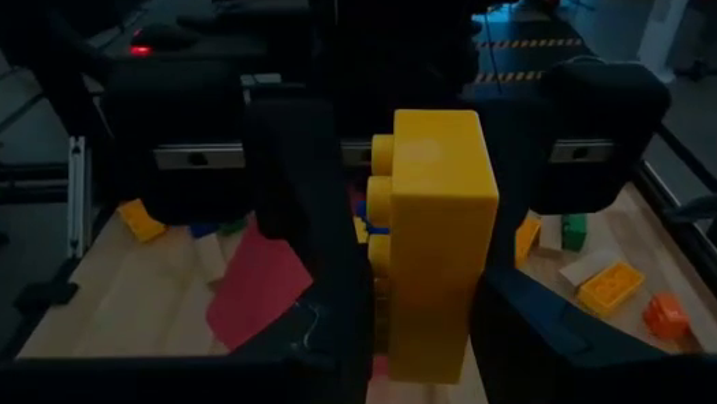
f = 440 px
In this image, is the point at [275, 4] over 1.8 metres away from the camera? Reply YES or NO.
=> NO
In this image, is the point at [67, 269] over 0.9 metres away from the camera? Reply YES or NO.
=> NO
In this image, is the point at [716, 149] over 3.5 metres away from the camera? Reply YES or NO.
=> NO
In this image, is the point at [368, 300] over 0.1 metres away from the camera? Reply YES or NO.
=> NO
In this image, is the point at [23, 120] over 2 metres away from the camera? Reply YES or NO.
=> YES
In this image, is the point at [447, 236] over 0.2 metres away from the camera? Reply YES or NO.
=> NO
